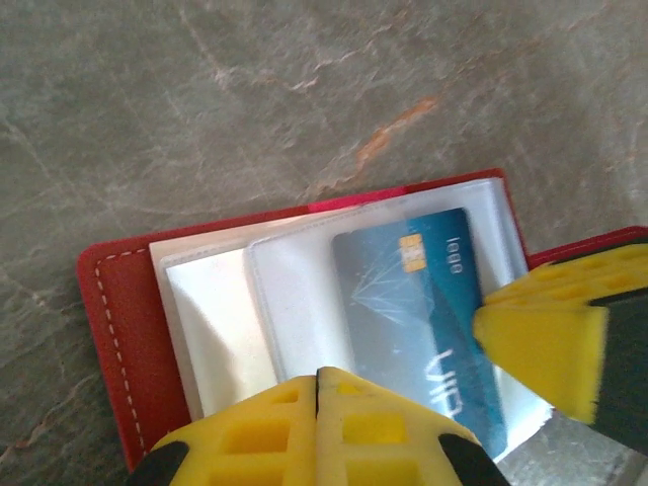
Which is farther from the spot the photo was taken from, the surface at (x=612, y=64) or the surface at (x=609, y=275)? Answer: the surface at (x=612, y=64)
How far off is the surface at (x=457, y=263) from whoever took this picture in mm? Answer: 131 mm
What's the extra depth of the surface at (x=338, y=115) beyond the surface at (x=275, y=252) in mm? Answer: 29 mm
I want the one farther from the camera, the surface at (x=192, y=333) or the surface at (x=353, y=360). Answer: the surface at (x=353, y=360)
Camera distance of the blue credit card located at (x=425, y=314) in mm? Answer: 123 mm
